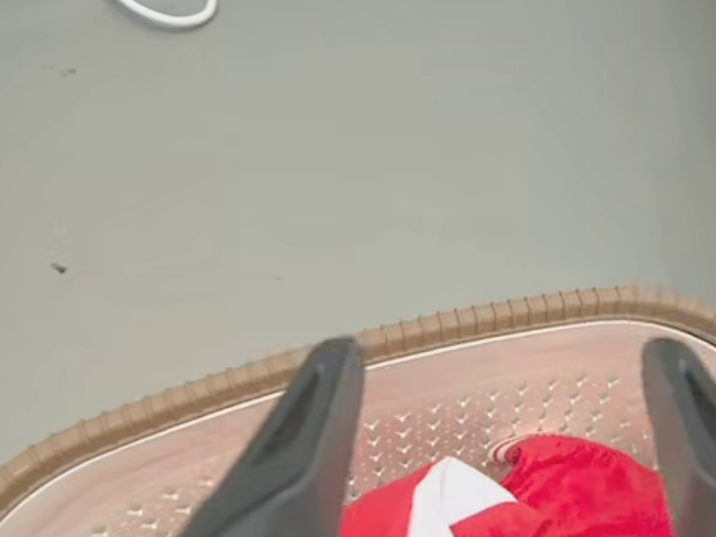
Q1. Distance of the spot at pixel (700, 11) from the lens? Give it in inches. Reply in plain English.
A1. Seen from the camera, the spot at pixel (700, 11) lies at a depth of 21.8 in.

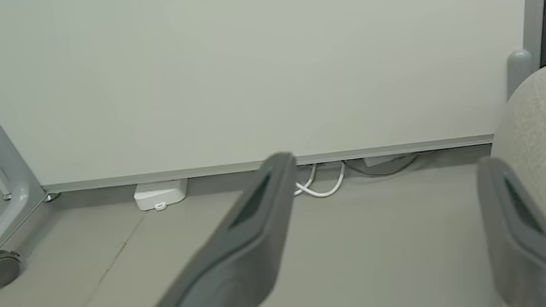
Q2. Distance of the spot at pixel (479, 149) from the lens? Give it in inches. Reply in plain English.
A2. Seen from the camera, the spot at pixel (479, 149) lies at a depth of 34.1 in.

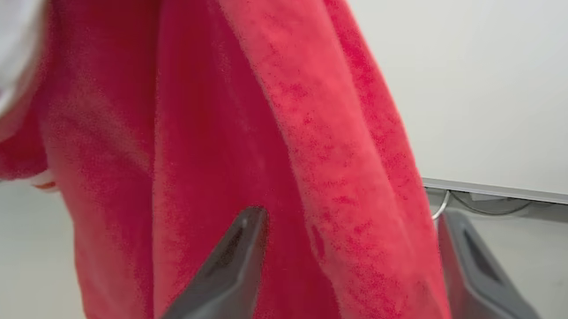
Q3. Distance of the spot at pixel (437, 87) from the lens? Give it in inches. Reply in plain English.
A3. Seen from the camera, the spot at pixel (437, 87) lies at a depth of 25.5 in.

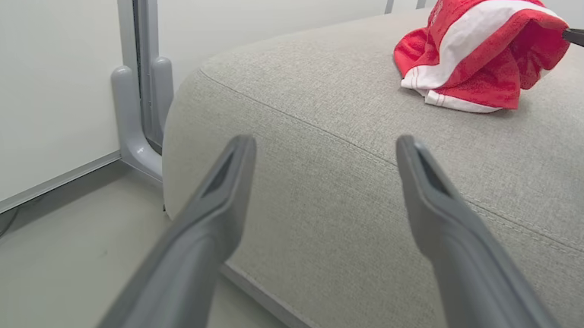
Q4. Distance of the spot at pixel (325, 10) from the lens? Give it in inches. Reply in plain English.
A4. Seen from the camera, the spot at pixel (325, 10) lies at a depth of 42.3 in.

